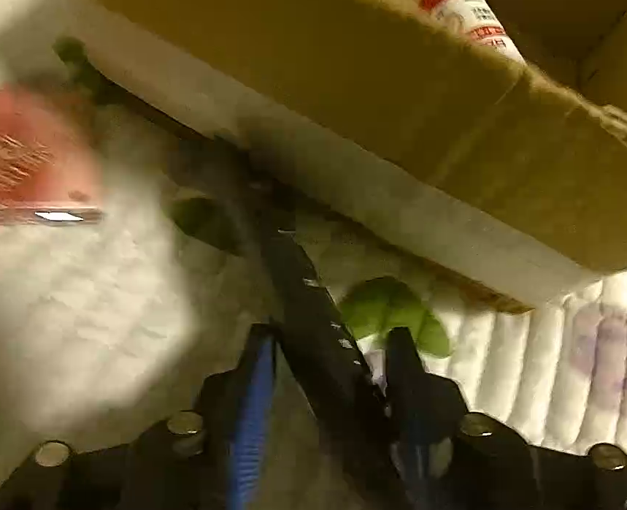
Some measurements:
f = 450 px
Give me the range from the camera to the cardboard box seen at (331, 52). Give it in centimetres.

Approximately 9.6 cm

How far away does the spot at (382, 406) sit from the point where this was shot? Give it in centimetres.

Approximately 10.4 cm

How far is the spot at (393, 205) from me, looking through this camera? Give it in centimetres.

Approximately 14.0 cm

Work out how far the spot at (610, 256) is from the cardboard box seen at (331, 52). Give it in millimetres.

Approximately 93 mm

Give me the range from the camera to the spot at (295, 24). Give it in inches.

Approximately 3.7 in

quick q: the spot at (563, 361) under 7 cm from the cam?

No

